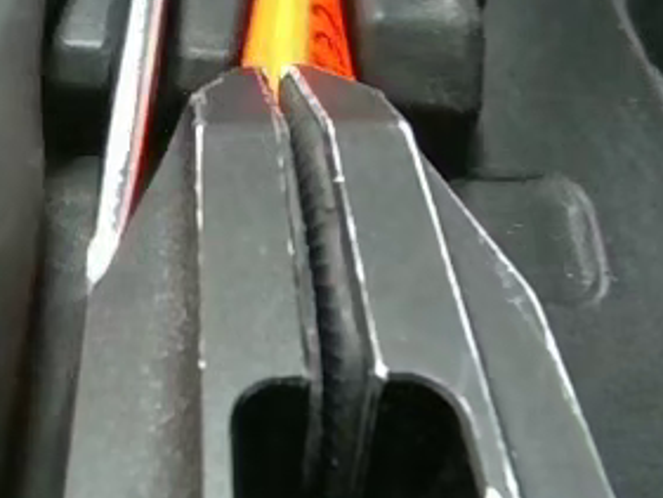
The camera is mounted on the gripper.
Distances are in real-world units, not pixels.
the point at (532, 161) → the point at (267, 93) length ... 5.9 centimeters
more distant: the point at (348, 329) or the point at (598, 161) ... the point at (598, 161)
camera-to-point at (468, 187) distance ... 13.3 centimeters
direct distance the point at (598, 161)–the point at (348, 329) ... 8.8 centimeters
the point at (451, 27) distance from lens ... 12.2 centimeters
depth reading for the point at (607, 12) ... 15.6 centimeters
